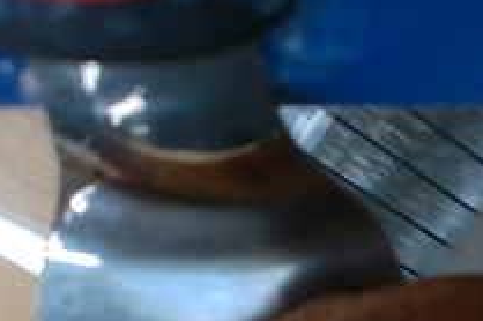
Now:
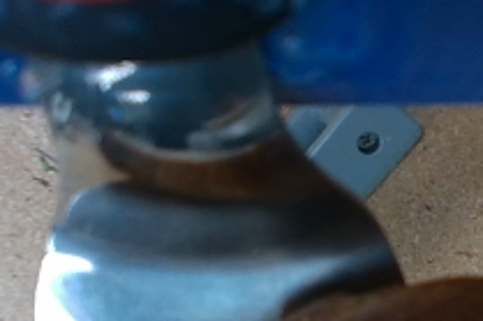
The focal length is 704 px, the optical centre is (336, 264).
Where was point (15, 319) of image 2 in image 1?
out of view
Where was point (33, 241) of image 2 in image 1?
out of view
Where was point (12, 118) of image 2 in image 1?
out of view
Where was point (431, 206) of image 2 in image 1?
out of view
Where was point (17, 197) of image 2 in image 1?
out of view
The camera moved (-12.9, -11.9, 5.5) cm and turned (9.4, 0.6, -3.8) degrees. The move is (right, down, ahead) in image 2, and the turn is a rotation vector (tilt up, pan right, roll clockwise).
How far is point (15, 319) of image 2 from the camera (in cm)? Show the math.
Match in image 1: out of view, so can't triangulate
Depth: about 28.8 cm
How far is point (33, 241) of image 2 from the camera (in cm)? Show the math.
Match in image 1: out of view, so can't triangulate
Depth: about 27.6 cm
